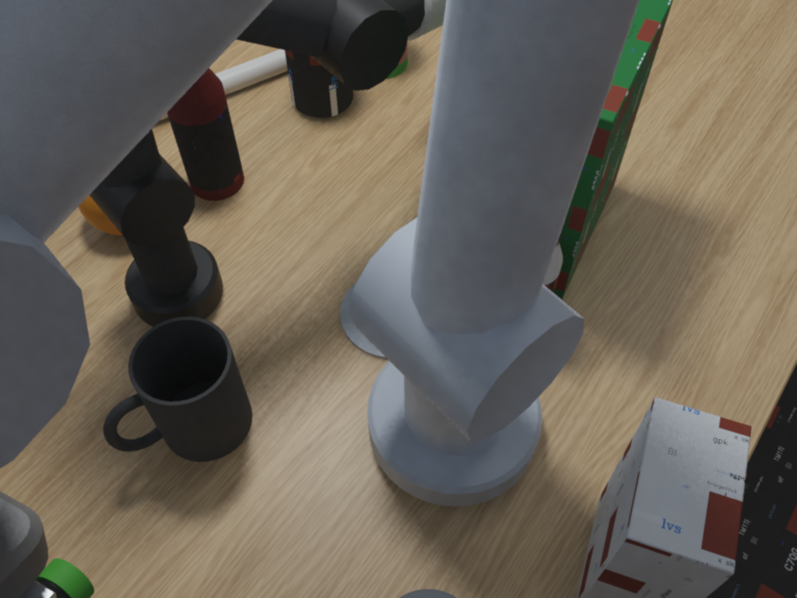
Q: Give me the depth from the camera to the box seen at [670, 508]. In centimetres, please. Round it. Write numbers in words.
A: forty-six centimetres
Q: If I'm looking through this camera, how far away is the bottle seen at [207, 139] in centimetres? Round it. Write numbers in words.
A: seventy-six centimetres
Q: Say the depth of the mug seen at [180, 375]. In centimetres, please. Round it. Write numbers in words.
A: sixty-eight centimetres
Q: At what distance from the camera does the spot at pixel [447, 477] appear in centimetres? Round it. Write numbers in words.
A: sixty-two centimetres
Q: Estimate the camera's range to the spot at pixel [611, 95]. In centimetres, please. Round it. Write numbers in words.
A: fifty-eight centimetres
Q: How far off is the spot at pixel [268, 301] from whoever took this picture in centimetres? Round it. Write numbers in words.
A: seventy-six centimetres
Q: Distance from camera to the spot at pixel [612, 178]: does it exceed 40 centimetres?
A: yes
